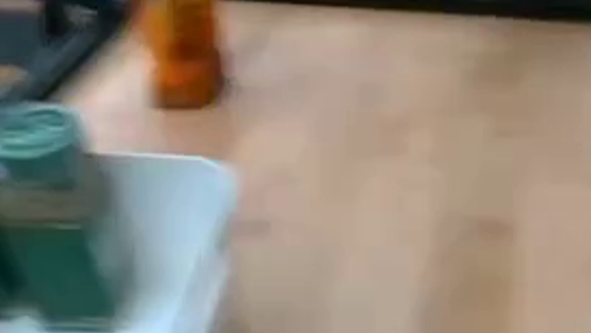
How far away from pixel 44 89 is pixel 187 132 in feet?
0.418

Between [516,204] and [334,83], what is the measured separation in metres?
0.190

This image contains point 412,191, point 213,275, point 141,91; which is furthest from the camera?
point 141,91

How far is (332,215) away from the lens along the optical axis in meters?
0.424

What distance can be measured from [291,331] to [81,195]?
0.400ft

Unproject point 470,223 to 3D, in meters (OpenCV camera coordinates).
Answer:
(0.104, 0.034, 0.411)

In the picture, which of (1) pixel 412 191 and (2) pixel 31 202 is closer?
(2) pixel 31 202

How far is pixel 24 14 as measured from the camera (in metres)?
2.989

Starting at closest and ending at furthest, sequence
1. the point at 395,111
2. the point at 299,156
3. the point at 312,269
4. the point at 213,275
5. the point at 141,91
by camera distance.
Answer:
the point at 213,275, the point at 312,269, the point at 299,156, the point at 395,111, the point at 141,91

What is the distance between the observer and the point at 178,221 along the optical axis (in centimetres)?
35.2

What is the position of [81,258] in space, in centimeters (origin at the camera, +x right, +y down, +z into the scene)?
(-9.8, 4.2, 32.0)

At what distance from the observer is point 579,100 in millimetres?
517

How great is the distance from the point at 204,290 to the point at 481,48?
0.392 metres

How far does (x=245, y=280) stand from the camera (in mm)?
383

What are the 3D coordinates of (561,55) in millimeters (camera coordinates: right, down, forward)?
(214, -88, 574)

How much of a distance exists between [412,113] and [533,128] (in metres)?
0.085

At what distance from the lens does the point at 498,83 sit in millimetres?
544

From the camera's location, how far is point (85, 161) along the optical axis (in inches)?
12.48

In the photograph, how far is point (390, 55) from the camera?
1.937ft

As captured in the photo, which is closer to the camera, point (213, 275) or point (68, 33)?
point (213, 275)

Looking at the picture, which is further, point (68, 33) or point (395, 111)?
point (68, 33)

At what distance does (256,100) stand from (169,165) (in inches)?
8.31

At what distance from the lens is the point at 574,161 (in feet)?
1.499
